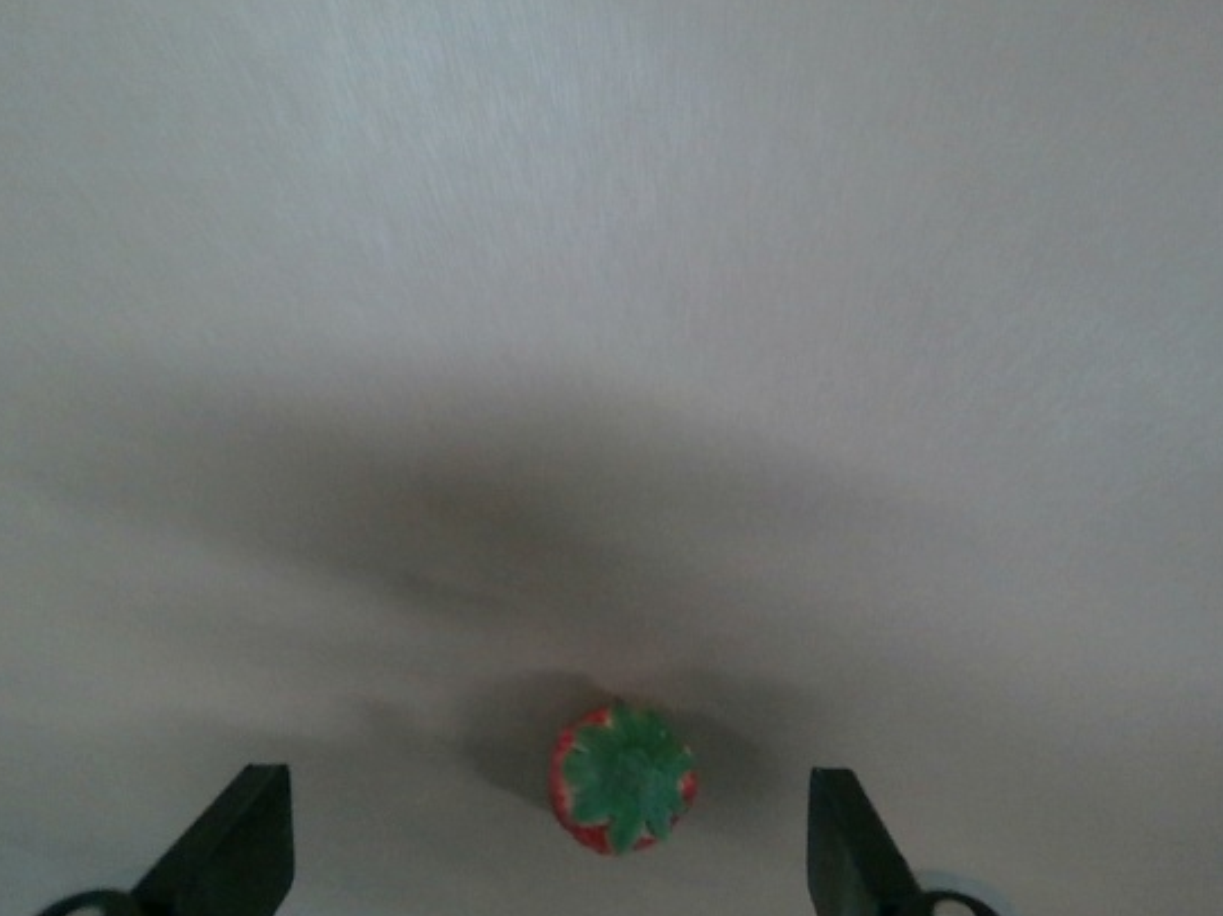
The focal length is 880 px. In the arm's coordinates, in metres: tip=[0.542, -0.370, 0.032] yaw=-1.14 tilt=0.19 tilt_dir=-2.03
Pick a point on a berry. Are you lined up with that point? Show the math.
Berry: at (623, 777)
Spot straight below the gripper: (542, 690)
Offset right in the image ≈ 0.017 m
Offset up in the image ≈ -0.012 m
Image right, in the arm's axes = (cos(yaw), sin(yaw)) = (cos(-1.14), sin(-1.14)) = (0.418, -0.909)
Image up, in the arm's axes = (-sin(yaw), cos(yaw)) = (0.909, 0.418)
Move = offset right · image right + offset up · image up = 0.017 · (0.418, -0.909) + (-0.012) · (0.909, 0.418) = (-0.004, -0.020) m
Target = tip + move = (0.542, -0.370) + (-0.004, -0.020) = (0.538, -0.390) m
Length of the move = √((-0.004)² + (-0.020)²) = 0.02040 m
Lined up (within 0.02 m)? 0.02040 ≥ 0.02, so no
